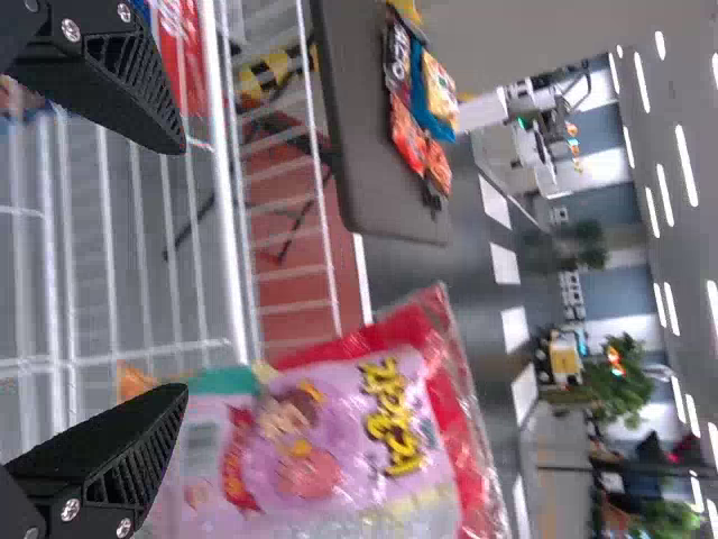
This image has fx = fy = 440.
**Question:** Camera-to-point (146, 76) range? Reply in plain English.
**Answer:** That's 0.125 metres.

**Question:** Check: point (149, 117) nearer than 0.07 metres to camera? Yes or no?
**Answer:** No

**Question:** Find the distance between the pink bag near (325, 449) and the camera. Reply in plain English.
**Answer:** It's about 0.234 metres away.

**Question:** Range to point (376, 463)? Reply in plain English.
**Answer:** The camera is 0.235 metres from point (376, 463).

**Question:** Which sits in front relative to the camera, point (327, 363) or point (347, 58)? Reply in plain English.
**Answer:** It looks like point (327, 363) is nearer.

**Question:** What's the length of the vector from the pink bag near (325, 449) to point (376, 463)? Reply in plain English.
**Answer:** roughly 0.028 metres

